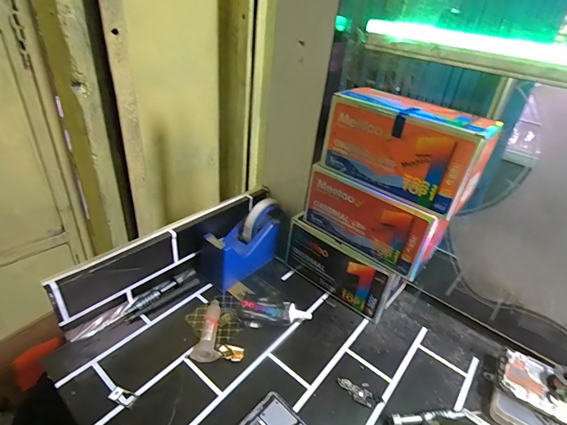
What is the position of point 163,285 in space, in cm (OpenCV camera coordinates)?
(-17.6, 10.7, 49.0)

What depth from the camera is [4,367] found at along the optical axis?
0.94 metres

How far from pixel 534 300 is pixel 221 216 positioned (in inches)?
17.77

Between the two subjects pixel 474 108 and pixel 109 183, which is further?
pixel 109 183

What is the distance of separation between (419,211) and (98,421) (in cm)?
40.9

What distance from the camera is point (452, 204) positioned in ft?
1.19

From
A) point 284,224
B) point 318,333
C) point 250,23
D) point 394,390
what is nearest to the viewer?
point 394,390

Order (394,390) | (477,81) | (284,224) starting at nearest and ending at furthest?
(394,390), (284,224), (477,81)

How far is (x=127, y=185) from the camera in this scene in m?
0.82

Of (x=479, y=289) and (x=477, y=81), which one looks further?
(x=477, y=81)

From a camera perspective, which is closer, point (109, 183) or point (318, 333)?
point (318, 333)

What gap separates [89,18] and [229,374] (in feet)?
2.56

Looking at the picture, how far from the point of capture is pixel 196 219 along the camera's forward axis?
19.78 inches

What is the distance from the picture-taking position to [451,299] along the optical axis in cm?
56.2

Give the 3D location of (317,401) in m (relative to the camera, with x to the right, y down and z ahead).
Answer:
(0.040, 0.218, 0.385)

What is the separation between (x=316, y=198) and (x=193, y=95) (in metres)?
0.59

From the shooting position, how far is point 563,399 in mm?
376

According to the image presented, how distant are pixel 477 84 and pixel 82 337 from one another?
0.83 metres

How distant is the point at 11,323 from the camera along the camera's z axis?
0.90 meters

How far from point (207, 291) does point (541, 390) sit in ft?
1.45

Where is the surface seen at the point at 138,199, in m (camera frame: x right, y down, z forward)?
(-0.352, -0.030, 0.814)

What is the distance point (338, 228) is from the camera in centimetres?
47.4

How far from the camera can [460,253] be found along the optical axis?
0.47 metres
